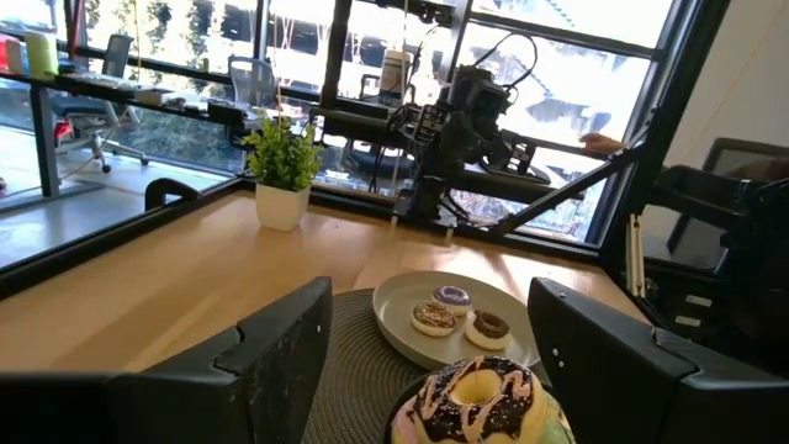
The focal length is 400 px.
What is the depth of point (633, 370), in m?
0.068
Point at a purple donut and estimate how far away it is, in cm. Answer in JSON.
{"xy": [450, 295], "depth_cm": 49.6}
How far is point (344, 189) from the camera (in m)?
0.872
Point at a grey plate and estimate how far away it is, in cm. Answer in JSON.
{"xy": [432, 352], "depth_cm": 40.3}
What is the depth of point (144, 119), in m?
3.791
